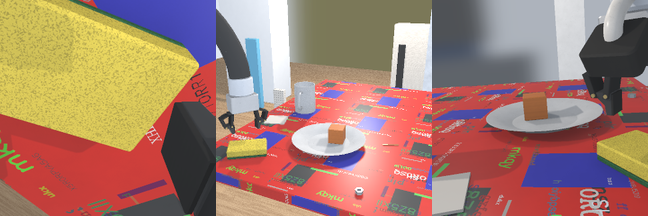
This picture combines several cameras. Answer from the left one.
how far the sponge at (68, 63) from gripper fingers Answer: 4.1cm, roughly.
